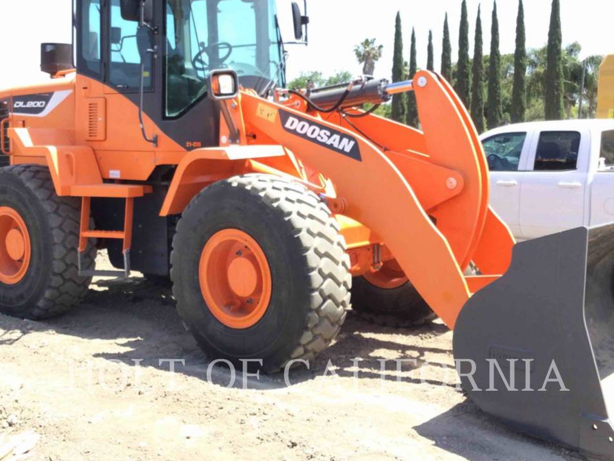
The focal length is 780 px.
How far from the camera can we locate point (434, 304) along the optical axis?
197 inches

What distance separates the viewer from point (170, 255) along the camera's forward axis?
20.2 feet

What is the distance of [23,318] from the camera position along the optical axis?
6986mm

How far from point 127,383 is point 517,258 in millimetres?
2575

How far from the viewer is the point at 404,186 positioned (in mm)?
5151

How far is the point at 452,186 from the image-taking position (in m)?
5.48

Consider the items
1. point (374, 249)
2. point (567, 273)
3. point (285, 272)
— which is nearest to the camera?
point (567, 273)

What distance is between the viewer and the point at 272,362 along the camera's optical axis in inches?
205

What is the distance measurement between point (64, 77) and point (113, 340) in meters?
2.82

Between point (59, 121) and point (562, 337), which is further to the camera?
point (59, 121)

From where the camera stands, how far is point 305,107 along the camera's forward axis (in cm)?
650

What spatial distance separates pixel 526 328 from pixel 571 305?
0.28 meters

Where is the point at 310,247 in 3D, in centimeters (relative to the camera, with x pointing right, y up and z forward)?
(2, -11, 499)

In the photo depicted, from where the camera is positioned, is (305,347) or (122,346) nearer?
(305,347)

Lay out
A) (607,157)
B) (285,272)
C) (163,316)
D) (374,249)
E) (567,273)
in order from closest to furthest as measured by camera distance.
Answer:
1. (567,273)
2. (285,272)
3. (374,249)
4. (163,316)
5. (607,157)

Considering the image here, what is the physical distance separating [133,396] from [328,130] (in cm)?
226

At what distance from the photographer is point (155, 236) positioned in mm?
6551

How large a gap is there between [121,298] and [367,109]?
3.20 meters

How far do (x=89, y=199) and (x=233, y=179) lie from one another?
205 cm

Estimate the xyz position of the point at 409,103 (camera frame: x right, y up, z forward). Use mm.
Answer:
(6004, 7444, 45681)

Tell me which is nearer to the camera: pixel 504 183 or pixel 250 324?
pixel 250 324

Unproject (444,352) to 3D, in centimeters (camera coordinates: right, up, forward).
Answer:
(104, -92, 598)

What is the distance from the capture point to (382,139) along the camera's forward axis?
6.60 m
